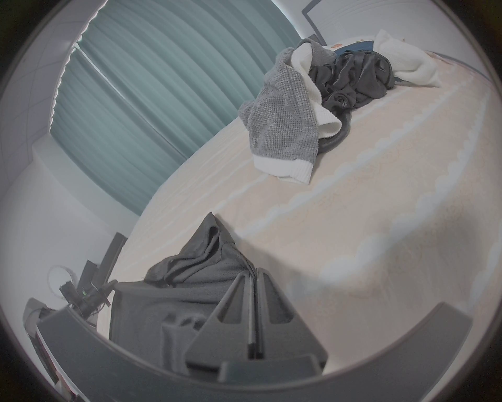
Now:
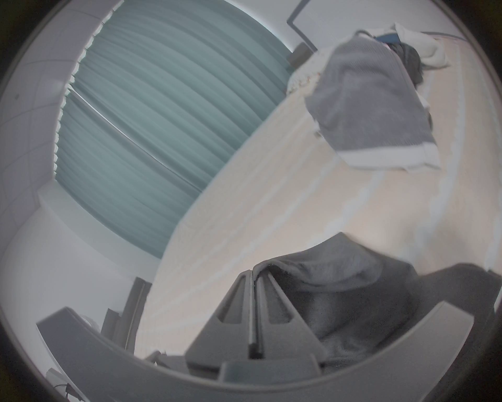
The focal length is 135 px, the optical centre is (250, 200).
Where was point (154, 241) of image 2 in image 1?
[138, 200]
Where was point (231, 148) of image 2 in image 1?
[221, 123]
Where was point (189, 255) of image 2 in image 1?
[158, 214]
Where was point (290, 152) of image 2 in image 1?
[240, 143]
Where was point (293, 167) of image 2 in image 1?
[233, 157]
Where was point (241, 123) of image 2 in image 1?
[236, 100]
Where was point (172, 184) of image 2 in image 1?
[161, 149]
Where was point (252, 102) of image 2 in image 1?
[250, 82]
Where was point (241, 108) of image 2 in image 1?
[239, 86]
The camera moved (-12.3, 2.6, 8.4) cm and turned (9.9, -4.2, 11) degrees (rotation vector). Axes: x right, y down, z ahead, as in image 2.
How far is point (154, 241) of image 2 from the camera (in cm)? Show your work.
In image 1: (138, 200)
Lens distortion: too large to triangulate
Depth by eye ≈ 181.5 cm
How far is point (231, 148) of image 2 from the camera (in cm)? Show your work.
In image 1: (221, 123)
Lens distortion: too large to triangulate
Depth by eye ≈ 131.6 cm
